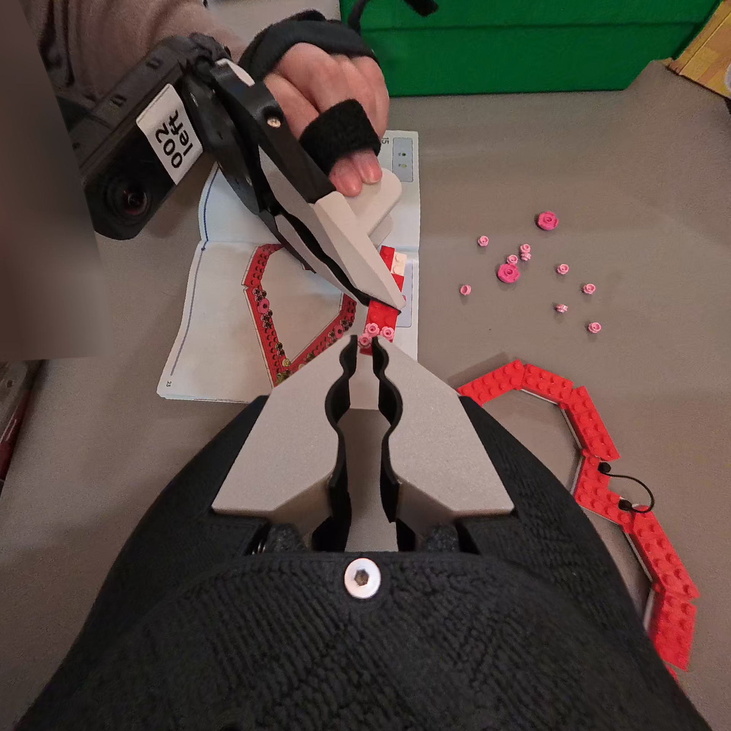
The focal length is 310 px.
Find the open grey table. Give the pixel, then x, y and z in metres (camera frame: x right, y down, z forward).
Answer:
(553, 139), at (0.168, -0.202, 0.274)

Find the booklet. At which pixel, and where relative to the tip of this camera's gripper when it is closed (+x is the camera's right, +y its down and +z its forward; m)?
(222, 316), offset (-0.104, -0.022, 0.069)

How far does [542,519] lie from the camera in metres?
0.062

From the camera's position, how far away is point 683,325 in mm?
227

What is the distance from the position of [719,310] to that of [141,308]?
16.94 inches

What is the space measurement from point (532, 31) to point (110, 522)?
46.0cm

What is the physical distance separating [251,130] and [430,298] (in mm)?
147

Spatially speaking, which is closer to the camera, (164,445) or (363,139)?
(363,139)

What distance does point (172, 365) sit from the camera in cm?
21.0

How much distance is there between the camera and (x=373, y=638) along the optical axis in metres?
0.044

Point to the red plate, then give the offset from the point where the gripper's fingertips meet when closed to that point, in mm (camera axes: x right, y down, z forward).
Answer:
(381, 314), offset (9, -13, 9)

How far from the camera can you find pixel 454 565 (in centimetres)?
5.2

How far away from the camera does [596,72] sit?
272 millimetres

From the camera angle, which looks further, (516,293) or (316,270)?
(516,293)

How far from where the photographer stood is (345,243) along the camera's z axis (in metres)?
0.149

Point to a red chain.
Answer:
(593,427)

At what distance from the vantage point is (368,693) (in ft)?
0.129

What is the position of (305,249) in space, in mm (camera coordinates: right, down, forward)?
(-37, -71, 188)

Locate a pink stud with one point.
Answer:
(364, 341)

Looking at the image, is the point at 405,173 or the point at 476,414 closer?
the point at 476,414

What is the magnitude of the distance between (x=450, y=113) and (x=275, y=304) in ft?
0.794

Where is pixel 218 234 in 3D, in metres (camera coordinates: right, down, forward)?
(-0.115, -0.102, 0.240)
